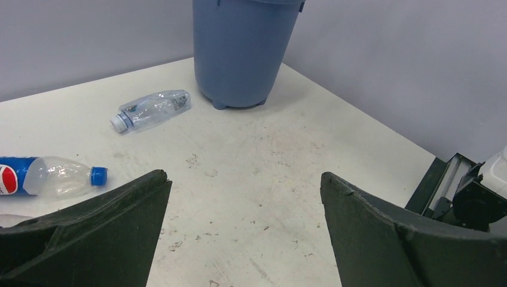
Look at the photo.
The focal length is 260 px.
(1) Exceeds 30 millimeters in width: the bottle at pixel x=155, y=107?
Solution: Yes
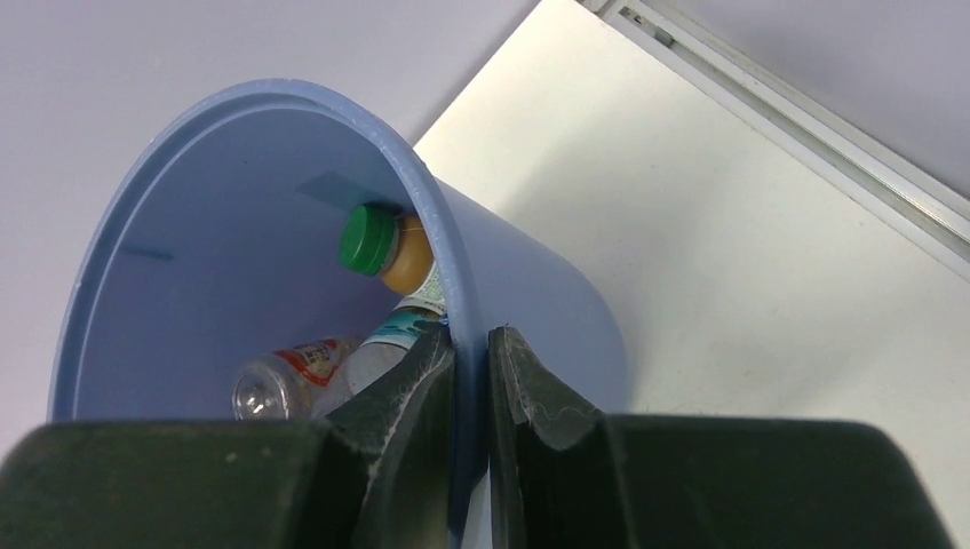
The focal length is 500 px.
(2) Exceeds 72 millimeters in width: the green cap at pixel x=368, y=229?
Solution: No
